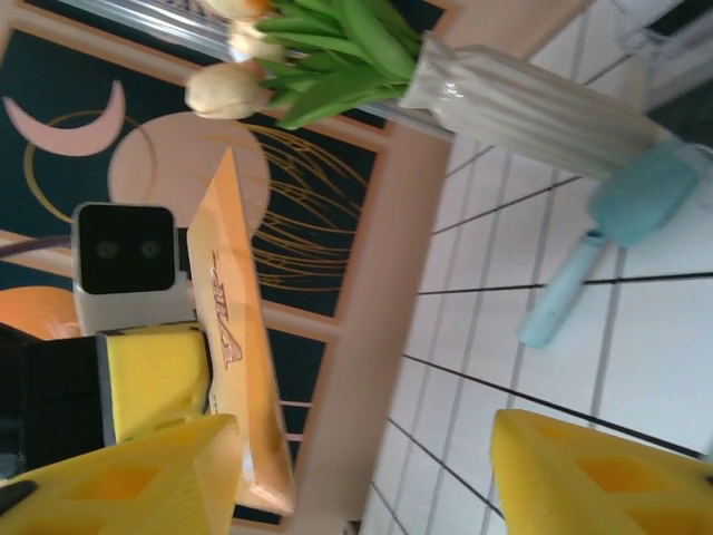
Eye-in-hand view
Query: In terms of distance from the camera, does point column 27, row 317 exceed point column 303, row 104? Answer yes or no.
Result: yes
Query: Tell me which of point column 369, row 371 and point column 646, row 100 is more distant from the lens. Tell me briefly.
Result: The farther one is point column 369, row 371.
Query: From the camera, how far is point column 352, row 483? Tell me briefly.
Result: 0.738 metres or so.
Query: Range to point column 372, row 484? Tell me briefly.
Result: 0.678 metres from the camera.
Query: Please report the distance between the lens and point column 36, row 211. Tell me briefly.
Result: It's roughly 0.663 metres from the lens.
